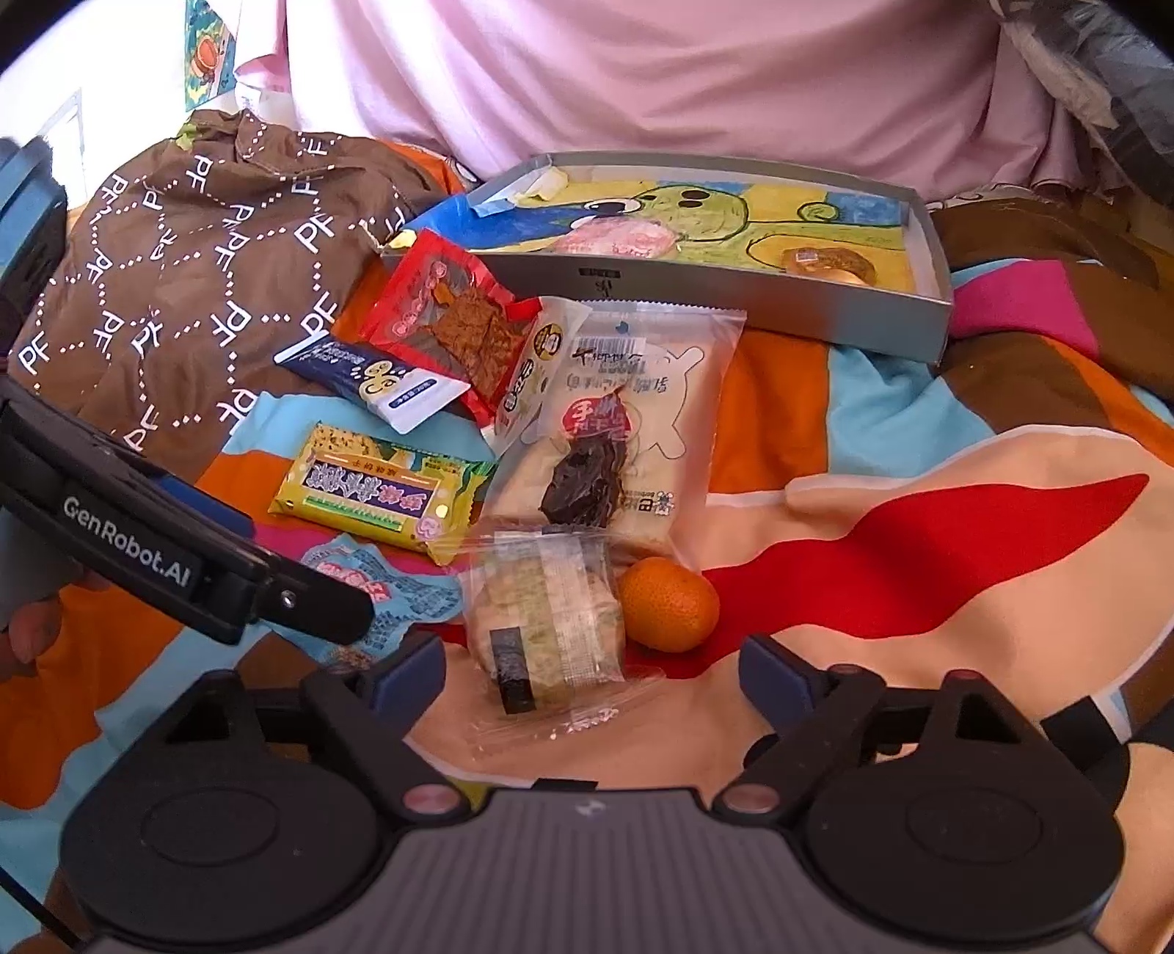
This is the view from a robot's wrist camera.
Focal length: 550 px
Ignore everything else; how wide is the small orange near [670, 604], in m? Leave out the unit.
0.035
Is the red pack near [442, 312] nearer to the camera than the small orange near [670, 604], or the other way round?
small orange
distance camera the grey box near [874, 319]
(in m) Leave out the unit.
0.222
